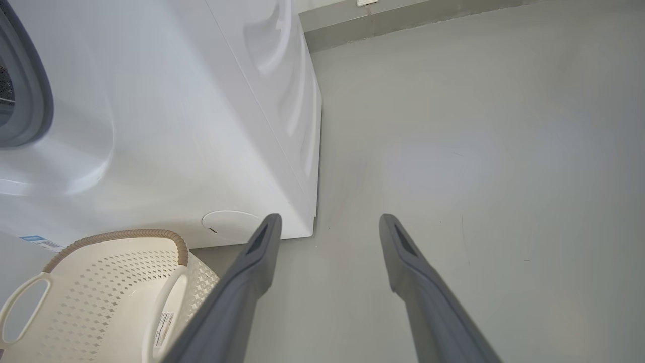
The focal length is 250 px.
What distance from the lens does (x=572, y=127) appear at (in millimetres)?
424

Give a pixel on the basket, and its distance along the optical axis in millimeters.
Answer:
(120, 293), 464 millimeters

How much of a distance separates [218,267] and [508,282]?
456 millimetres

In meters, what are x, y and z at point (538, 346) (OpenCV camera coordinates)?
(0.248, 0.191, 0.274)

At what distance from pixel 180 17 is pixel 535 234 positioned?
1.565 feet

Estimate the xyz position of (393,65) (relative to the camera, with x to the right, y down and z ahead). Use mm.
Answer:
(197, -325, 691)

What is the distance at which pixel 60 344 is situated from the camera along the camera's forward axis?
0.369m

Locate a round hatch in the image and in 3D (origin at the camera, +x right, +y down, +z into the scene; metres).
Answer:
[230, 225], at (-0.146, 0.069, 0.386)

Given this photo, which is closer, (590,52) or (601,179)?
(601,179)

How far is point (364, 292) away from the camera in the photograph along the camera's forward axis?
364 millimetres

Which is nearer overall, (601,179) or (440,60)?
(601,179)

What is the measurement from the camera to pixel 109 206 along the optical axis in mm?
353

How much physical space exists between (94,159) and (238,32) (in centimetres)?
23.5

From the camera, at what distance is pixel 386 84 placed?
25.41 inches

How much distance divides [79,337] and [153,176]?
1.177 feet

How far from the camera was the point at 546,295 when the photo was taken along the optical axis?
0.981 feet

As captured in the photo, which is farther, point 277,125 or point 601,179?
point 601,179

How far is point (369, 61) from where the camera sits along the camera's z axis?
0.736 m

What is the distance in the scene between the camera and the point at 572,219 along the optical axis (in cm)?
34.0

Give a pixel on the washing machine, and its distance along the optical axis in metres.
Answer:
[176,126], 0.236 metres
